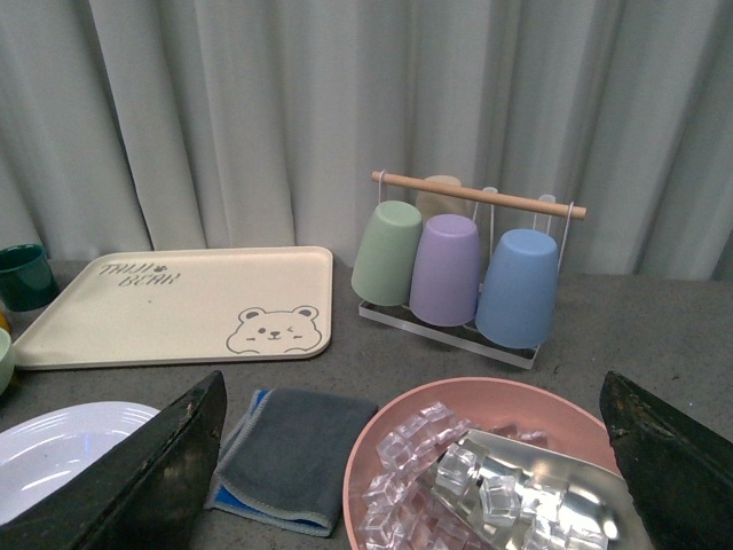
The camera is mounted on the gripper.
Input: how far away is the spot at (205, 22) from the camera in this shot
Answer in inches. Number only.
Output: 21.3
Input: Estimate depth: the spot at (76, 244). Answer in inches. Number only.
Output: 29.4
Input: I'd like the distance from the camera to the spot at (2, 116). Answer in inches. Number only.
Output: 24.8
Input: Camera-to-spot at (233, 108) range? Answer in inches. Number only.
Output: 23.7
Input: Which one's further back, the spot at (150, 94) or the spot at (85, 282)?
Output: spot at (85, 282)
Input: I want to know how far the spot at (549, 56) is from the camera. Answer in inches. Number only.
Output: 23.2
